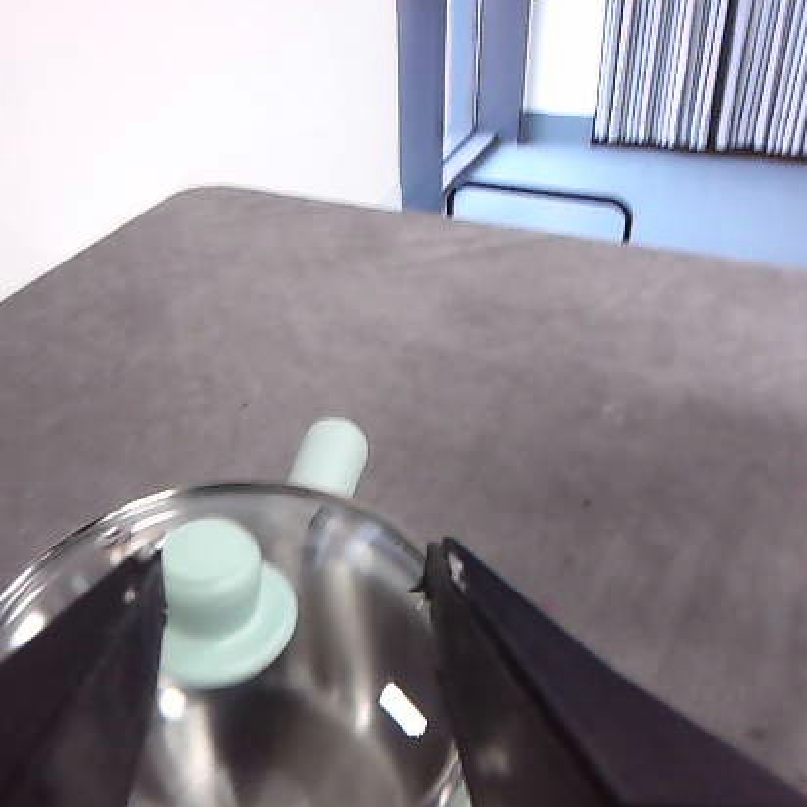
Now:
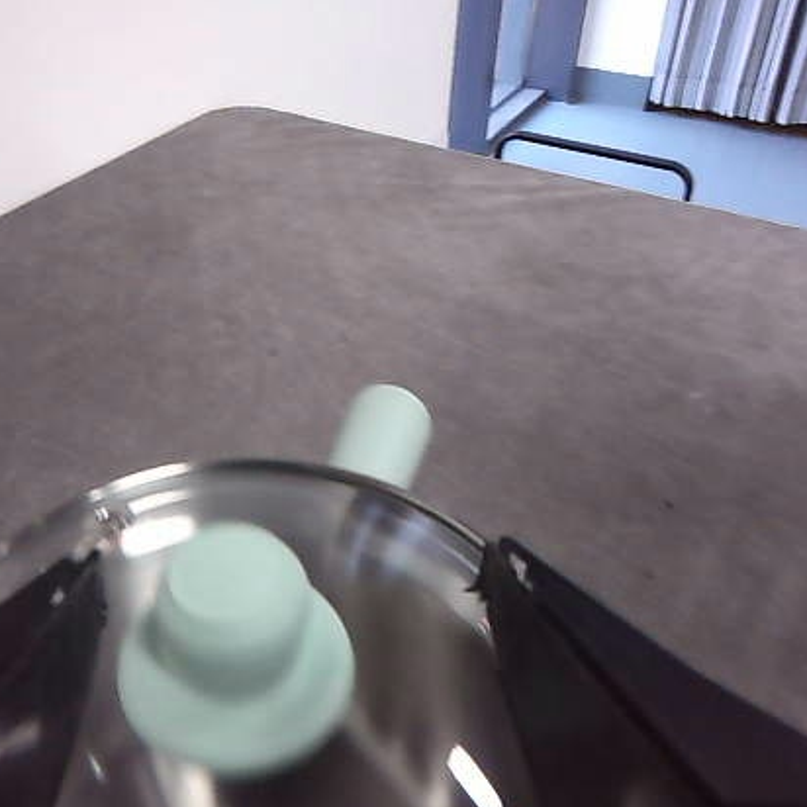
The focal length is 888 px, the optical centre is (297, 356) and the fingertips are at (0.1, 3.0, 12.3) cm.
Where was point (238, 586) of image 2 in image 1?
[209, 555]
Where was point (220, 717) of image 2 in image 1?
[200, 649]
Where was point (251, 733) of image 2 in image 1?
[222, 658]
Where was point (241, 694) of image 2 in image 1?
[216, 633]
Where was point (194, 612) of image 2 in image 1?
[178, 574]
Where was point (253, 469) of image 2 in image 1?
[225, 489]
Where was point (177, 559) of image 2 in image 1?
[166, 541]
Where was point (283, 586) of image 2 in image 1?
[242, 555]
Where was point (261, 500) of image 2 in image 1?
[232, 510]
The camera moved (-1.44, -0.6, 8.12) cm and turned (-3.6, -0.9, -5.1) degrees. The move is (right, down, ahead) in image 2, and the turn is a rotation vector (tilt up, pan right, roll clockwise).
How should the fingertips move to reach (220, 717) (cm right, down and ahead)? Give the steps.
In image 1: (200, 649)
Lens distortion: small
Without the rotation = (200, 649) rotated by (3.6, 0.9, 5.1) degrees = (193, 579)
Disparity in y = 579 - 717 = -138 px
Pixels from centre = 579 - 356 = 223 px
Depth = (focal length × move down - pixels from centre × move ahead) / disparity = (888 × (-0.6) - 223 × 8.12) / (-138) = (-532.8 - 1810.76) / (-138) = -2343.56 / (-138) = 17.0 cm
Right of the camera = (x - centre x) × depth / focal length = (220 - 297) × 17.0 / 888 = -1.5 cm
Down from the camera = (y - centre y) × depth / focal length = (717 - 356) × 17.0 / 888 = 6.9 cm
From the fingertips = (right, down, depth) - fingertips = (-1.5, 6.9, 17.0) - (0.1, 3.0, 12.3) = (-1.6, 3.9, 4.7) cm
Between the fingers? no
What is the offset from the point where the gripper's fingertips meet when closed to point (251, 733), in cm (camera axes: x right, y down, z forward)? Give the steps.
In image 1: (222, 658)
Lens distortion: small
Without the rotation = (222, 658) rotated by (3.6, 0.9, 5.1) degrees = (214, 590)
Disparity in y = 590 - 733 = -143 px
Pixels from centre = 590 - 356 = 234 px
Depth = (focal length × move down - pixels from centre × move ahead) / disparity = (888 × (-0.6) - 234 × 8.12) / (-143) = (-532.8 - 1900.08) / (-143) = -2432.88 / (-143) = 17.0 cm
Right of the camera = (x - centre x) × depth / focal length = (251 - 297) × 17.0 / 888 = -0.9 cm
Down from the camera = (y - centre y) × depth / focal length = (733 - 356) × 17.0 / 888 = 7.2 cm
From the fingertips = (right, down, depth) - fingertips = (-0.9, 7.2, 17.0) - (0.1, 3.0, 12.3) = (-1.0, 4.2, 4.7) cm
Between the fingers? no
